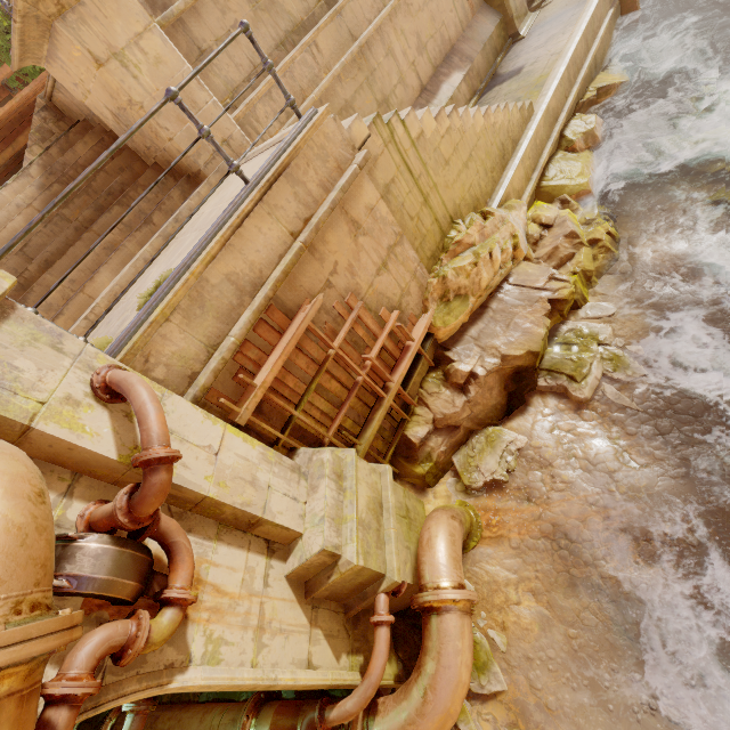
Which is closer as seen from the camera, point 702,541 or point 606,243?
point 702,541

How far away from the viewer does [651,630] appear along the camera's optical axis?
13.0ft

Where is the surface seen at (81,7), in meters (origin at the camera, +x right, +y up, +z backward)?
(-3.39, 4.28, -4.37)

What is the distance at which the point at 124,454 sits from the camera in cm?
247

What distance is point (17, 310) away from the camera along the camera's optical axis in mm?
2264

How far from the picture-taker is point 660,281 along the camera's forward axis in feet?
20.0

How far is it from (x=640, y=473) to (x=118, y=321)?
668 cm

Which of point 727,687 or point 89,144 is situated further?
point 89,144

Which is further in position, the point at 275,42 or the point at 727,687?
the point at 275,42

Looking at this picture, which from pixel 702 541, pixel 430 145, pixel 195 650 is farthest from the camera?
pixel 430 145

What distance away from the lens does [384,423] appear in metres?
5.67

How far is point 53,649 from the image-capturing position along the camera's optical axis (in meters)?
1.27

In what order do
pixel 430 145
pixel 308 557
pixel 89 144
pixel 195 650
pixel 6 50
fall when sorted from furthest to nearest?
pixel 6 50, pixel 89 144, pixel 430 145, pixel 308 557, pixel 195 650

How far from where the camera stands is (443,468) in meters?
5.68

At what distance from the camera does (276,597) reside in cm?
329

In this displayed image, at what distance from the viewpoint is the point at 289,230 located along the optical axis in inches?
163

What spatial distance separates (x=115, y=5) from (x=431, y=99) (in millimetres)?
7225

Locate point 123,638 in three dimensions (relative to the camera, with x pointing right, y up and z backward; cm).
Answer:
(-133, -151, -201)

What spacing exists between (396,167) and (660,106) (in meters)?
9.34

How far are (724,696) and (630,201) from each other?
839cm

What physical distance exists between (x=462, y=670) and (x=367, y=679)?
0.91 m

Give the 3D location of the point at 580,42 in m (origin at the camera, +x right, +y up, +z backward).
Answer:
(5.39, 8.08, -9.15)

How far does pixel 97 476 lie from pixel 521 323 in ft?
19.0
